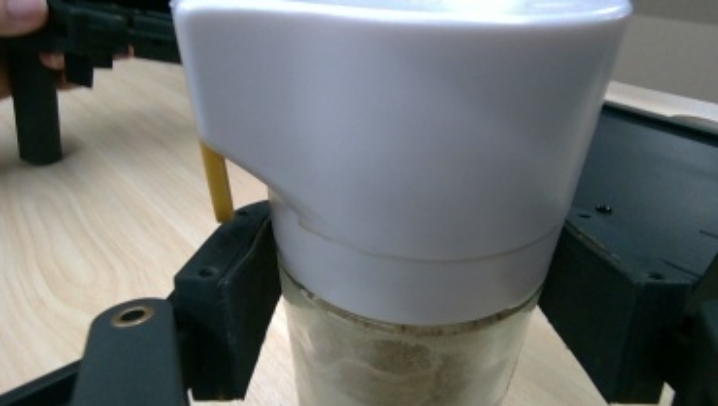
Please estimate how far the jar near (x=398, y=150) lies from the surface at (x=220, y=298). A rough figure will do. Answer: Approximately 4 cm
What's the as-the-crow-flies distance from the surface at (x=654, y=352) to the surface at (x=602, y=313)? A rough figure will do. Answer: Approximately 1 cm
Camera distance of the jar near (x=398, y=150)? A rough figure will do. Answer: Approximately 6 cm
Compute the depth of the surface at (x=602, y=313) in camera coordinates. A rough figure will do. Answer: Approximately 7 cm
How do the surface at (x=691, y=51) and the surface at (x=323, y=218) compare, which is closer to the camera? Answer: The surface at (x=323, y=218)
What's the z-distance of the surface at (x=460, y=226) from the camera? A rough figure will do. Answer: Approximately 6 cm
